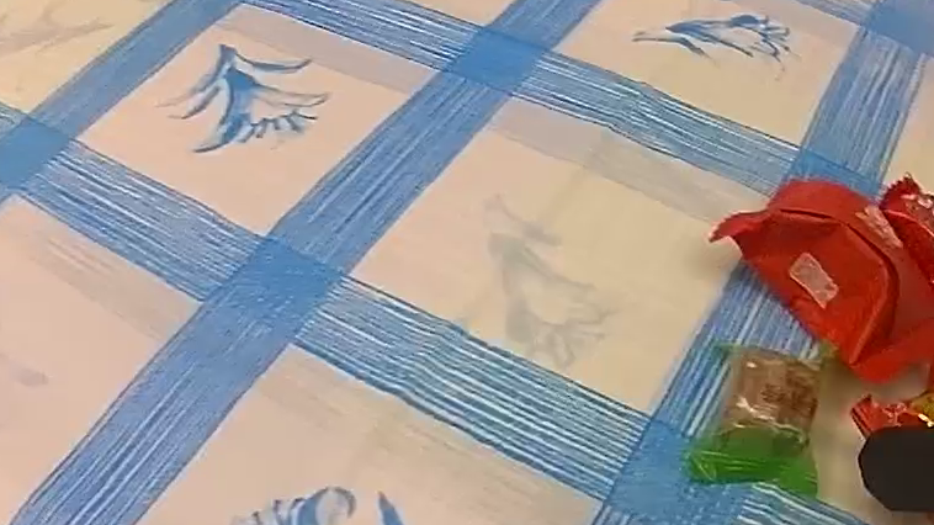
How big is the red snack packet near (824, 248) along its longest side in centimeters?
roughly 5.7 cm
